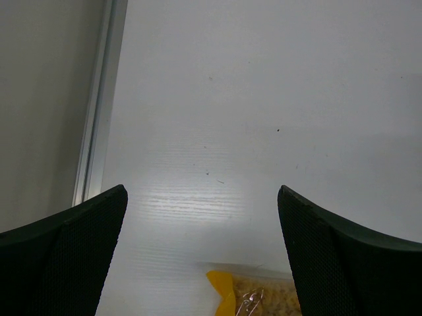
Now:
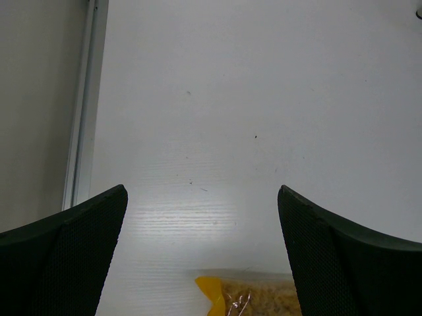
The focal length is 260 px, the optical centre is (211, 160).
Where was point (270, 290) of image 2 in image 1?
[282, 291]
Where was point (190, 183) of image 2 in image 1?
[207, 174]
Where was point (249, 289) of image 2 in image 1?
[261, 289]
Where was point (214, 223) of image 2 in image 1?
[229, 217]
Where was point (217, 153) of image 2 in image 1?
[237, 145]
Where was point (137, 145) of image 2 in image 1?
[154, 130]
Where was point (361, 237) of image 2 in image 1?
on the gripper
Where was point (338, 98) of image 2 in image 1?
[369, 94]
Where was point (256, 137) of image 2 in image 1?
[278, 130]
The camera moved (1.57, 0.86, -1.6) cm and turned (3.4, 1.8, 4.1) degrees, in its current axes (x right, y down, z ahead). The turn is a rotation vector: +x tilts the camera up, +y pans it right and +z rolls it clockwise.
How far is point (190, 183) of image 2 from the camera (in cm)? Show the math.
Match in image 1: (207, 174)
Lens distortion: small
With the camera's turn undone = (207, 174) rotated by (-3.4, -1.8, -4.1) degrees = (200, 190)
Disparity in x = 200 − 190 = 10 px
Pixels from centre = 200 − 211 = -11 px
Depth = (focal length × move right − pixels from centre × move ahead) ÷ disparity = (260 × 1.57 − (-11) × (-1.6)) ÷ 10 = (408.2 − 17.6) ÷ 10 = 390.6 ÷ 10 = 39.1 cm
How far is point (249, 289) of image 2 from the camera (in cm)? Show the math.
Match in image 1: (261, 289)
Lens distortion: small
With the camera's turn undone = (261, 289) rotated by (-3.4, -1.8, -4.1) degrees = (264, 304)
Disparity in x = 264 − 249 = 15 px
Pixels from centre = 264 − 211 = 53 px
Depth = (focal length × move right − pixels from centre × move ahead) ÷ disparity = (260 × 1.57 − 53 × (-1.6)) ÷ 15 = (408.2 − (-84.8)) ÷ 15 = 493 ÷ 15 = 32.9 cm
